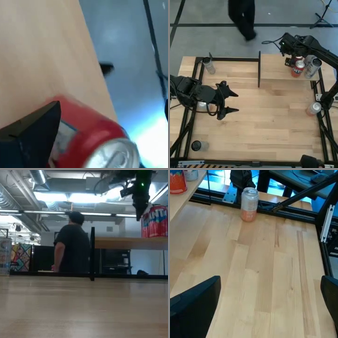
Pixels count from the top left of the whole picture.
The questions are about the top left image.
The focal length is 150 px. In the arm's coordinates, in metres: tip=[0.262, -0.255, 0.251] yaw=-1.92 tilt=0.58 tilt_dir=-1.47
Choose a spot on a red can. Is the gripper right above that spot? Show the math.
Red can: at (88, 135)
Going straight down, the gripper lands at: (64, 89)
Offset right in the image: about -0.013 m, after correcting for the viewing angle (in raw pixels, the point is right of the landing spot)
Offset up in the image: about -0.022 m
Image right, in the arm's axes = (cos(yaw), sin(yaw)) = (cos(-1.92), sin(-1.92)) = (-0.342, -0.940)
Image up, in the arm's axes = (-sin(yaw), cos(yaw)) = (0.940, -0.342)
Move = offset right * image right + offset up * image up = -0.013 * (-0.342, -0.940) + (-0.022) * (0.940, -0.342) = (-0.016, 0.020) m
Goal = tip + move = (0.262, -0.255) + (-0.016, 0.020) = (0.246, -0.235) m
Length of the move = sqrt((-0.016)^2 + 0.020^2) = 0.026 m
Lined up (within 0.02 m)? 0.026 >= 0.02, so no
